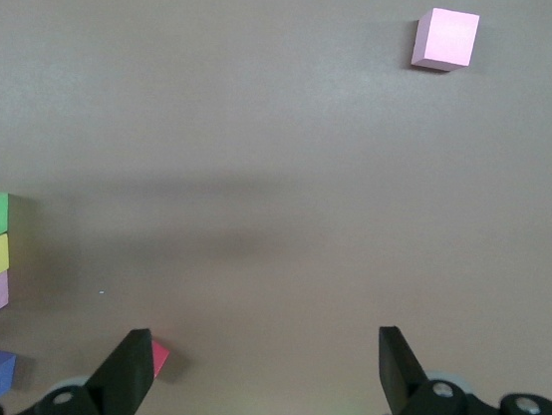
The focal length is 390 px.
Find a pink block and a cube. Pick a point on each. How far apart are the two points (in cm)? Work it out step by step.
Pink block: at (445, 35), depth ≈ 48.2 cm
Cube: at (160, 354), depth ≈ 60.9 cm
Difference in the image plane ≈ 60.7 cm
Depth difference = 60.9 - 48.2 = 12.7 cm
Total distance = √(difference in the image plane² + depth difference²) = √(60.7² + 12.7²) = 62.0 cm
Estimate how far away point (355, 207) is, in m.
0.581
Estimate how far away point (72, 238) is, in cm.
59.8
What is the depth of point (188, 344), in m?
0.626
